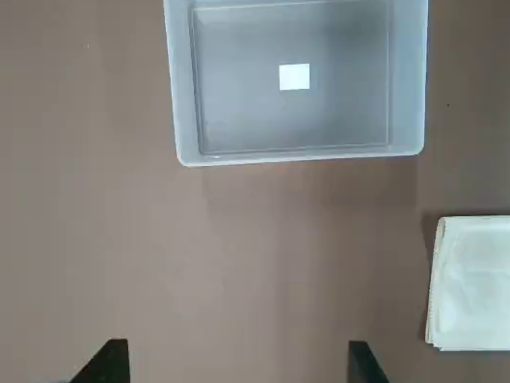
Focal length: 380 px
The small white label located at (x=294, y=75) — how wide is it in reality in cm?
4.5 cm.

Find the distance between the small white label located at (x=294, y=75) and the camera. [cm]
56.3 cm.

